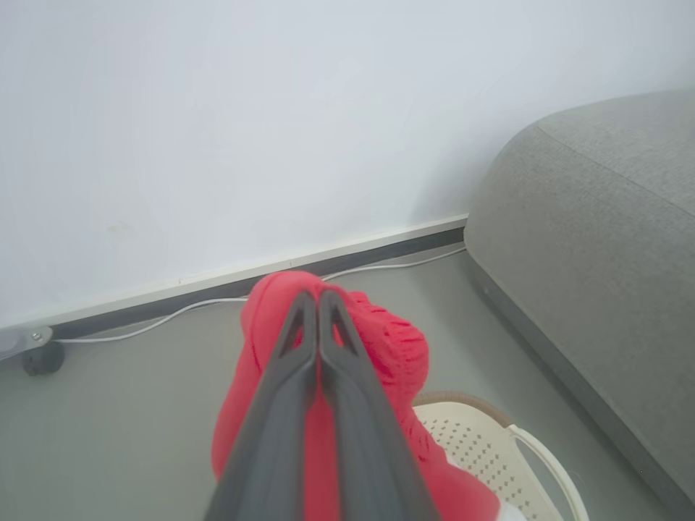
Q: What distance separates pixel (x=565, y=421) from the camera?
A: Approximately 0.537 meters.
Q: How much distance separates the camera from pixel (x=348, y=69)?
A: I'd estimate 0.512 meters.
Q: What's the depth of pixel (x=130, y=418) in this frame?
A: Pixel (x=130, y=418) sits about 0.533 meters away.
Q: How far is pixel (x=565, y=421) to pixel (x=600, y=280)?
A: About 0.259 meters.
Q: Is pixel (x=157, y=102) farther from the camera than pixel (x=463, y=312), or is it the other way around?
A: I'd go with pixel (x=463, y=312).
